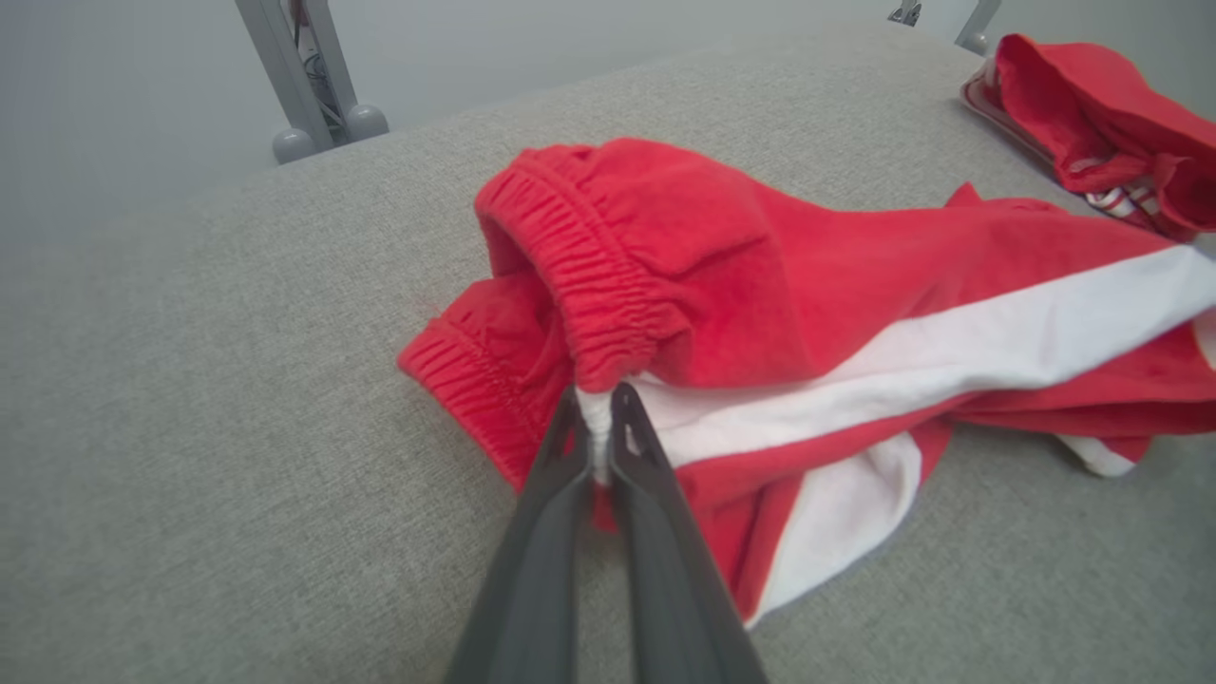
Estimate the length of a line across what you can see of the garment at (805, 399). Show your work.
Actual size ≈ 12.1 cm
Edge pixels: (777, 605), (832, 211)
Apparent size = √((832 - 777)² + (605 - 211)²) = 398 px
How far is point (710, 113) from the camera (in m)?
0.281
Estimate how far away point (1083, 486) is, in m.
0.159
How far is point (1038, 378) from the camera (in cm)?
12.2
